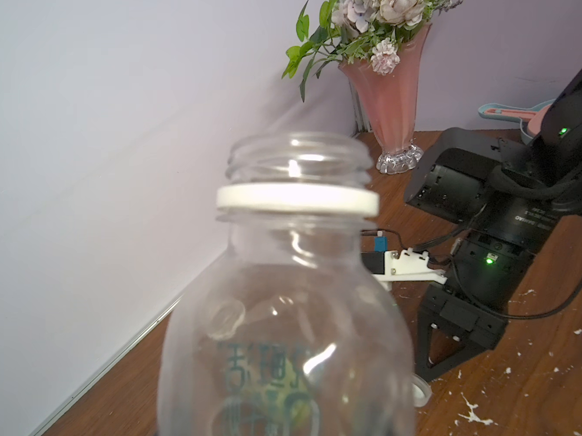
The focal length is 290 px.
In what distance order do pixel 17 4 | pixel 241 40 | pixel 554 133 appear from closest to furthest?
pixel 554 133 < pixel 17 4 < pixel 241 40

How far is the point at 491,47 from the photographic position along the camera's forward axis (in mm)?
608

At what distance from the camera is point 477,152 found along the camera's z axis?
26.9 cm

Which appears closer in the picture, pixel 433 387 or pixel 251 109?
pixel 433 387

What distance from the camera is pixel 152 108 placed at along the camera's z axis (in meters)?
0.509

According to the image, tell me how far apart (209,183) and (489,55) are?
22.45 inches

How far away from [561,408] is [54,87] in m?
0.702

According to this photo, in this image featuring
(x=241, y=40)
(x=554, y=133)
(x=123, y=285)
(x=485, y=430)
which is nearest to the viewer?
(x=554, y=133)

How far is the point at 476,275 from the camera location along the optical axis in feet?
0.928

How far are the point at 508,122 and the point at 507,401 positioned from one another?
0.510 metres

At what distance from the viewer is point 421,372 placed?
0.326m

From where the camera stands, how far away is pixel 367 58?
0.500 m

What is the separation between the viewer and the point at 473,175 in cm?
27.8

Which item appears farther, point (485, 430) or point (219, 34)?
point (219, 34)

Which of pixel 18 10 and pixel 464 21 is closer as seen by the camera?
pixel 18 10

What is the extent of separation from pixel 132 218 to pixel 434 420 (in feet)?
1.754

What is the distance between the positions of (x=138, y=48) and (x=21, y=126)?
0.211 metres

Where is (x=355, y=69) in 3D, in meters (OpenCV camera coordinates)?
(0.103, -0.231, 0.539)

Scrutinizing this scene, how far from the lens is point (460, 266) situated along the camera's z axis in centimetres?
29.4

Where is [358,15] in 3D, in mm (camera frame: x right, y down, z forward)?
(94, -277, 481)

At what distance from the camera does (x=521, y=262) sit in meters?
0.276

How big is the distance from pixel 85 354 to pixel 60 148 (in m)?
0.365

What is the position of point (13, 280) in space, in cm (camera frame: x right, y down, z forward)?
(-45.2, 9.4, 41.4)
